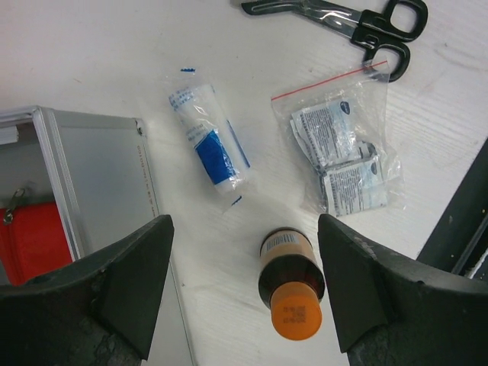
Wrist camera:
Is the red first-aid pouch less than 9 centimetres away from the gripper tips or not? True or false? false
